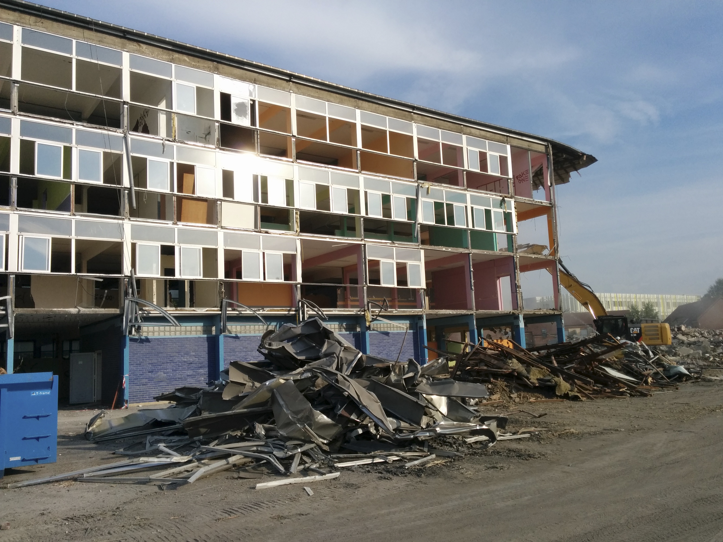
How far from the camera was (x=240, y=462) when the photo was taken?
917 cm

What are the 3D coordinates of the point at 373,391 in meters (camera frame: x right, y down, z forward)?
(0.22, 2.32, 11.05)

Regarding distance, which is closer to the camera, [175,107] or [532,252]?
[175,107]

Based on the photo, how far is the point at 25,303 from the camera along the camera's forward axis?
70.4ft

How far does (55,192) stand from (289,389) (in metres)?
15.1

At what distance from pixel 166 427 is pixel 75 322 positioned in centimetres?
1138

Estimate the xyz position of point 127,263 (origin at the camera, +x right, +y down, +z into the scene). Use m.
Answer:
(-8.21, -0.25, 20.19)

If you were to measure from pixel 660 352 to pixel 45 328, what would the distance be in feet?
101

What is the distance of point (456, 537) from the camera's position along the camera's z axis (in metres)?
5.62

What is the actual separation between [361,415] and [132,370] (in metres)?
12.7

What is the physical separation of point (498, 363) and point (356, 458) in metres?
10.9

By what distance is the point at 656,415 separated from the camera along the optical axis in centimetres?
1415

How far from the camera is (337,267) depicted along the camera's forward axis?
32406mm

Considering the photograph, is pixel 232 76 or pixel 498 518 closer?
pixel 498 518

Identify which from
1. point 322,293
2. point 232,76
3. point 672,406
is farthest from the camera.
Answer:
point 322,293

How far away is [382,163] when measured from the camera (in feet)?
99.8

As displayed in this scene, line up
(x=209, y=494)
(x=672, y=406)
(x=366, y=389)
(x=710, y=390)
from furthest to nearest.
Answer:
(x=710, y=390)
(x=672, y=406)
(x=366, y=389)
(x=209, y=494)

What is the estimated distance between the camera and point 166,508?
696cm

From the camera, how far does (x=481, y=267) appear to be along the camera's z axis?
34.8m

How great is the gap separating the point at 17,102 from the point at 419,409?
17.1 meters

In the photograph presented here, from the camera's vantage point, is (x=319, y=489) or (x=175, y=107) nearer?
(x=319, y=489)

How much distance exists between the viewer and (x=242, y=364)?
12.2 meters

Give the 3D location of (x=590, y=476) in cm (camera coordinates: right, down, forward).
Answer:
(322, 289, 812)
